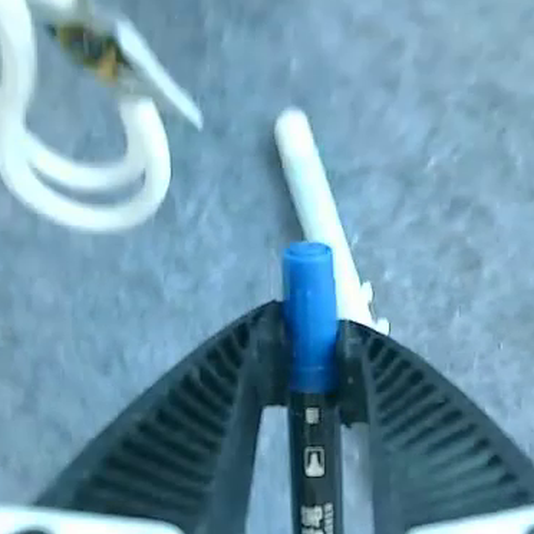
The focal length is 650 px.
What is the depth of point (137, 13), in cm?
22.3
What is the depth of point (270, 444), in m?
0.197
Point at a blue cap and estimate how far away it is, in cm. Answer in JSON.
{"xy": [309, 290], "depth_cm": 12.1}
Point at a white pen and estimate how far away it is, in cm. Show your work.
Pixel: (315, 204)
Edge pixels: (304, 233), (340, 219)
Size in pixels = √((340 − 304)² + (233 − 219)²) = 39 px
Physical size ≈ 1.2 cm
Distance = focal length × physical size / size in pixels = 650 × 1.2 / 39 = 20.0 cm
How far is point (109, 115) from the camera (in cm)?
21.5
